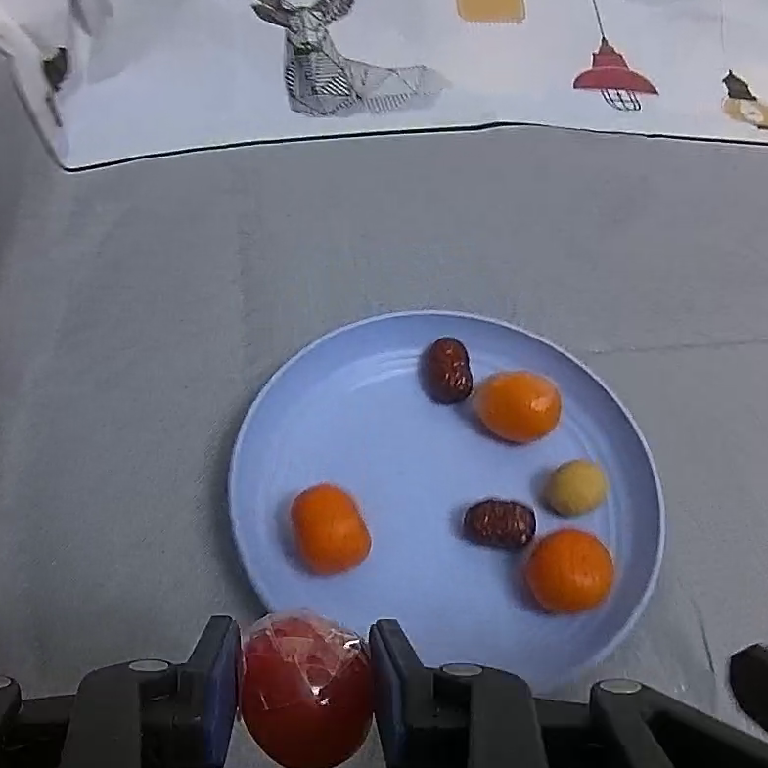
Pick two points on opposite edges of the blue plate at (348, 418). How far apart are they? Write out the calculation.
Actual size ≈ 19.8 cm
Opposite edges: (245, 417), (661, 560)
Size in the image = √((661 − 245)² + (560 − 417)²) = 440 px
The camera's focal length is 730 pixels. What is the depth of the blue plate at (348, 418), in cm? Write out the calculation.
Depth = focal length × actual size / size in the image = 730 × 19.8 / 440 = 32.9 cm
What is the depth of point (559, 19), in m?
0.50
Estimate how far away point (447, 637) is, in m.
0.30
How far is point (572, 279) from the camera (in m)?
0.40
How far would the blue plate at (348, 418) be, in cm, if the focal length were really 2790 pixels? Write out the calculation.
Depth = focal length × actual size / size in the image = 2790 × 19.8 / 440 = 125.5 cm
